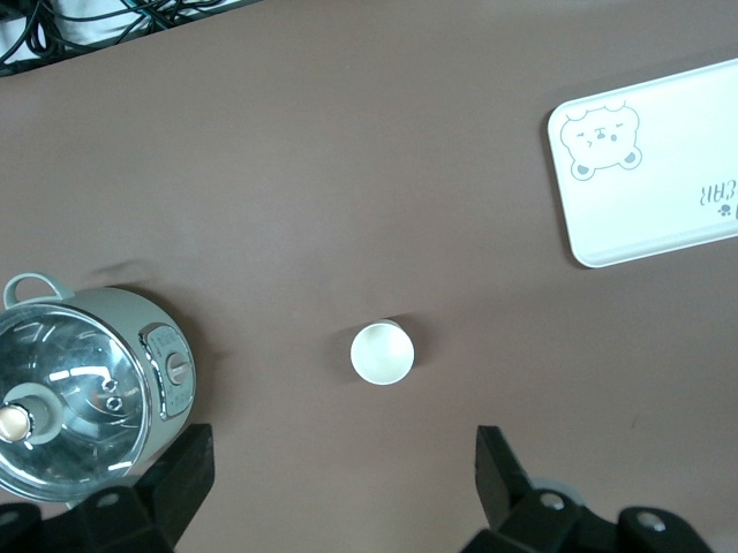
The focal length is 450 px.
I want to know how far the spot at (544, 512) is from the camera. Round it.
About 4 inches
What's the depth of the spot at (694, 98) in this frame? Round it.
About 23 inches
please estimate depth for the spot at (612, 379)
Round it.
About 24 inches
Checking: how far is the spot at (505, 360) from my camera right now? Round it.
About 25 inches
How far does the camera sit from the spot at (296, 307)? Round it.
About 25 inches
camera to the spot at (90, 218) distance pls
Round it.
About 25 inches
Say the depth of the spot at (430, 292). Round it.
About 24 inches
